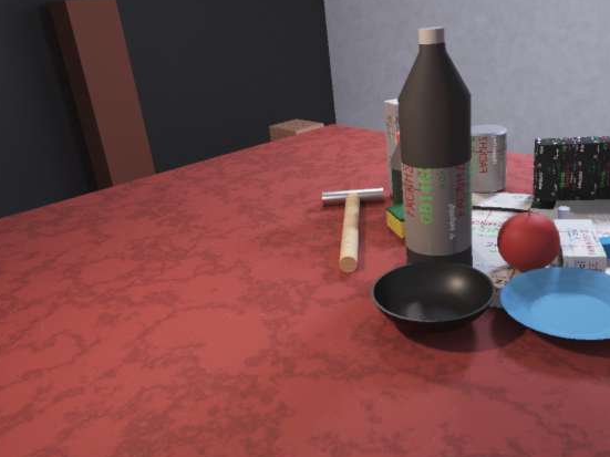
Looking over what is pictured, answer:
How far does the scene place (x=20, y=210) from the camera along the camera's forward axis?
266.5 centimetres

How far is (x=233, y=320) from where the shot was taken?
2.359 feet

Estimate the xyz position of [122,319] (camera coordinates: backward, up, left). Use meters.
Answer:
(-0.758, -0.115, 0.230)

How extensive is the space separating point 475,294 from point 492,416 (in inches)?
7.44

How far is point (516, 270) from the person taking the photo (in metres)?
0.740

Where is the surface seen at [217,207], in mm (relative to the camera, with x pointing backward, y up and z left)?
(-1114, 40, 164)

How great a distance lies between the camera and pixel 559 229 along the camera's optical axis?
0.760m

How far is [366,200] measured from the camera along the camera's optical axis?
3.366 feet

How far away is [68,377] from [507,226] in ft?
1.788

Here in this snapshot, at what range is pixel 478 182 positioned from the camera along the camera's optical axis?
1.006m

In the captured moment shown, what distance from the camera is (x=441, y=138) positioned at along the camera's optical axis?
0.661m

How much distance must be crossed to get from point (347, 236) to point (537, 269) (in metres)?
0.277

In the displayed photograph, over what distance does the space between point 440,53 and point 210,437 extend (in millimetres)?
473

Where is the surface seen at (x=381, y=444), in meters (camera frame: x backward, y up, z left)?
(-0.494, -0.185, -0.066)

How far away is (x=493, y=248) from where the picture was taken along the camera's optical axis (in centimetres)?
80.8

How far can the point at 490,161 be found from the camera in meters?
0.984
